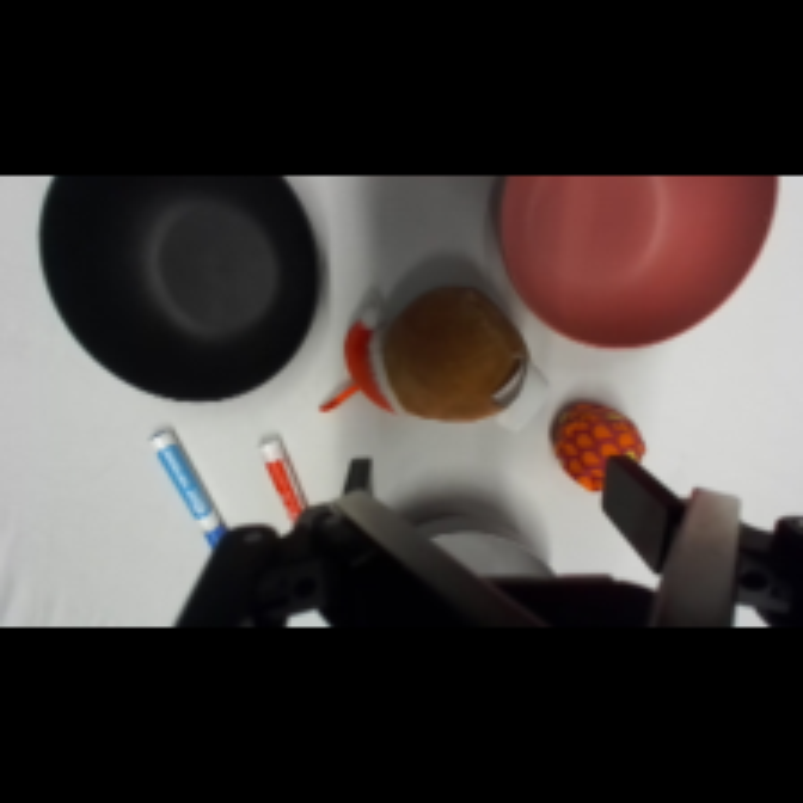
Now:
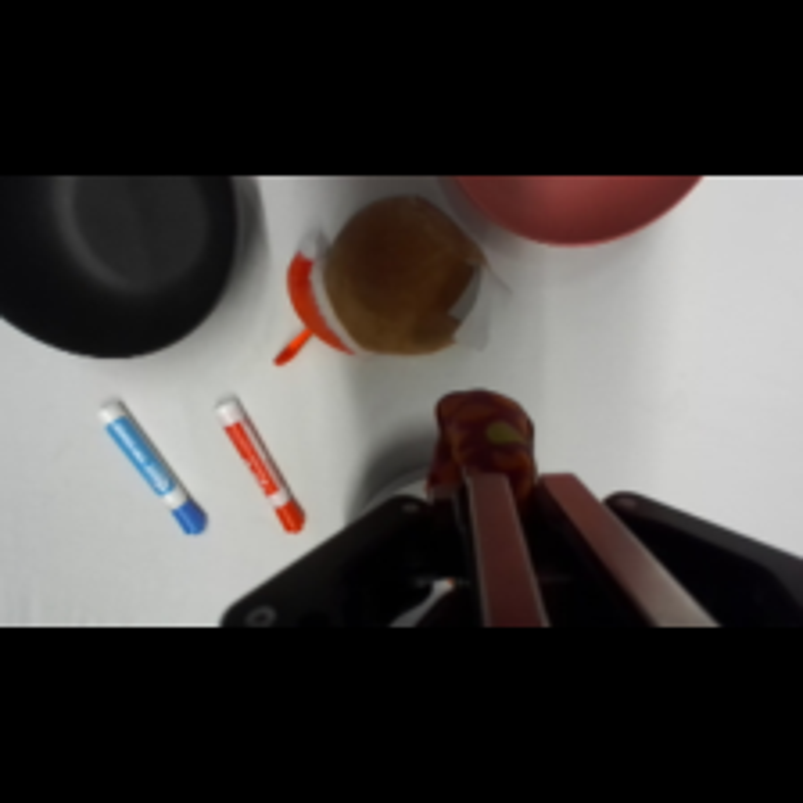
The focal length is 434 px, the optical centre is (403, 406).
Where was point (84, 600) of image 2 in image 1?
[107, 607]
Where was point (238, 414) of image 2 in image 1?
[280, 452]
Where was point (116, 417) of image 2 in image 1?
[167, 444]
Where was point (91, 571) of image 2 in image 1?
[118, 581]
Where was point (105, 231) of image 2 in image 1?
[184, 278]
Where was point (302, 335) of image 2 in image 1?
[349, 389]
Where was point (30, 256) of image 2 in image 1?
[116, 296]
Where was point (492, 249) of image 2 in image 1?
[530, 331]
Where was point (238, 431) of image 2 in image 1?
[278, 468]
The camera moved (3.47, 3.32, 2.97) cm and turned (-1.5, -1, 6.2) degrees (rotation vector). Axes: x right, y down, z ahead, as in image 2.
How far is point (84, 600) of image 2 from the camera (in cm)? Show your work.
Same point in image 1: (107, 607)
Lens distortion: small
Without the rotation = (107, 607) rotated by (1.5, 1, -6.2) degrees = (144, 621)
Parallax in x = 144 − 84 = 60 px
Pixels from centre = 144 − 403 = -259 px
Depth = (focal length × move right − pixels from centre × move ahead) ÷ parallax = (434 × 3.47 − (-259) × 2.97) ÷ 60 = (1505.98 − (-769.23)) ÷ 60 = 2275.21 ÷ 60 = 37.9 cm
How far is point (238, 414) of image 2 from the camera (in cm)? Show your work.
Same point in image 1: (280, 452)
Lens distortion: small
Without the rotation = (280, 452) rotated by (1.5, 1, -6.2) degrees = (293, 453)
Parallax in x = 293 − 238 = 55 px
Pixels from centre = 293 − 403 = -110 px
Depth = (focal length × move right − pixels from centre × move ahead) ÷ parallax = (434 × 3.47 − (-110) × 2.97) ÷ 55 = (1505.98 − (-326.7)) ÷ 55 = 1832.68 ÷ 55 = 33.3 cm
